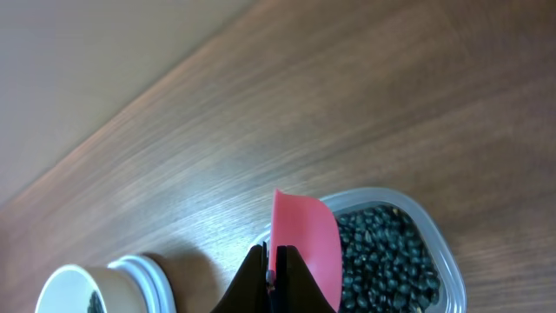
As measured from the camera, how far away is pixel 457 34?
26.0 centimetres

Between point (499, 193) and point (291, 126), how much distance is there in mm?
206

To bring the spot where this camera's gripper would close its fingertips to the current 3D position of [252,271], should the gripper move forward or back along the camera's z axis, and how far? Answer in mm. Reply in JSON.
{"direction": "back", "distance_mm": 23}

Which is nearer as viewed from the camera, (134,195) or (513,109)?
(513,109)

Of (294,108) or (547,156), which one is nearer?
(547,156)

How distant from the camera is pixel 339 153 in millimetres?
300

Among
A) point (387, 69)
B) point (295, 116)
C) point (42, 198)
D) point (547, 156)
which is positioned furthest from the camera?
point (42, 198)

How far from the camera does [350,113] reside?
30.0cm

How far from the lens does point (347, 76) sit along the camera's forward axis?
0.31m

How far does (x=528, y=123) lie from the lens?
8.93 inches

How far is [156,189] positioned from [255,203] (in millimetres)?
180

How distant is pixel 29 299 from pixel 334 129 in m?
0.70

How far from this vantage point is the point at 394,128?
27.6 centimetres

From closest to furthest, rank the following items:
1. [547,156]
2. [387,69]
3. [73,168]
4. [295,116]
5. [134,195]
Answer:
[547,156] → [387,69] → [295,116] → [134,195] → [73,168]

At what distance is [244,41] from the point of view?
38.4cm

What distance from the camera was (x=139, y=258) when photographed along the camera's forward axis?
1.303 feet

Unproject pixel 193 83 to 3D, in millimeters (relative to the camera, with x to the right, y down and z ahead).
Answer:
(-123, -109, 422)

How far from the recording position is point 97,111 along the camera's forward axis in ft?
1.63

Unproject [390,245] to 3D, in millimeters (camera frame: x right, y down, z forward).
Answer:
(101, 78, 245)

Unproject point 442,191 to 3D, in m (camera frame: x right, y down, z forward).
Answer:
(0.149, 0.032, 0.250)

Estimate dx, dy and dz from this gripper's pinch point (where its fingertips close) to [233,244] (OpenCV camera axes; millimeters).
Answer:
(-52, 75, 255)

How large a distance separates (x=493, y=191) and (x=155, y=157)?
16.77 inches

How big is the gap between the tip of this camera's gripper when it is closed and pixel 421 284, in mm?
180

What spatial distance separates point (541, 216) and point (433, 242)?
0.10 meters

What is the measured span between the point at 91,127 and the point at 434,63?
56.5 cm

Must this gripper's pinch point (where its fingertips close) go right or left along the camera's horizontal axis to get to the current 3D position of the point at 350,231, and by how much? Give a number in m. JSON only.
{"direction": "right", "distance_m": 0.070}
